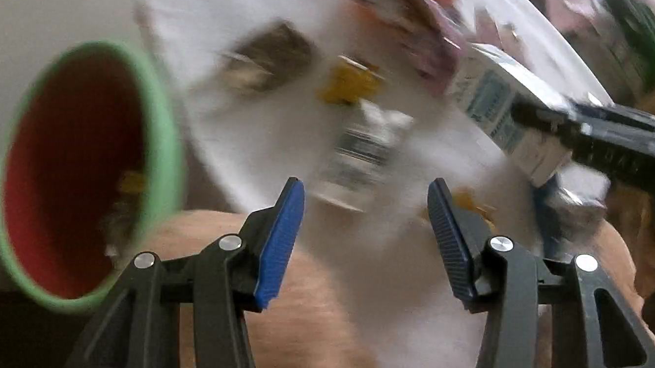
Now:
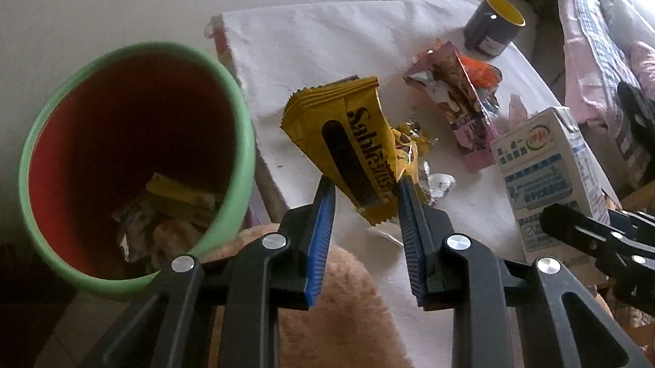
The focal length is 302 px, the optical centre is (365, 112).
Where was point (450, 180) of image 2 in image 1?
[407, 120]
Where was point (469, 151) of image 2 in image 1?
[430, 77]
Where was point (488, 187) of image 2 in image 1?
[464, 117]
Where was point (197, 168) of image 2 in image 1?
hidden
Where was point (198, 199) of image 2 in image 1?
hidden
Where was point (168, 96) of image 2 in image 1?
[107, 94]
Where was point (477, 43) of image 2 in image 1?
out of view
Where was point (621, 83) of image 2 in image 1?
out of view
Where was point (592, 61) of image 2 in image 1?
out of view
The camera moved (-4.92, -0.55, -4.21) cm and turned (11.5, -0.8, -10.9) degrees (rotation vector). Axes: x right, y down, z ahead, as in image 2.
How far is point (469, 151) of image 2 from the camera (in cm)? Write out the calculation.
In image 1: (430, 77)
Lens distortion: small
With the camera's turn undone = (430, 77) rotated by (-11.5, 0.8, 10.9) degrees = (434, 151)
Disparity in x = 434 − 469 = -35 px
Pixels from centre = 434 − 365 = 69 px
Depth = (focal length × move right − pixels from centre × move ahead) ÷ disparity = (302 × (-4.92) − 69 × (-4.21)) ÷ (-35) = (-1485.84 − (-290.49)) ÷ (-35) = -1195.35 ÷ (-35) = 34.2 cm
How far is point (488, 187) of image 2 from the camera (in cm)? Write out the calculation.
In image 1: (464, 117)
Lens distortion: too large to triangulate
Depth by eye ≈ 32.7 cm
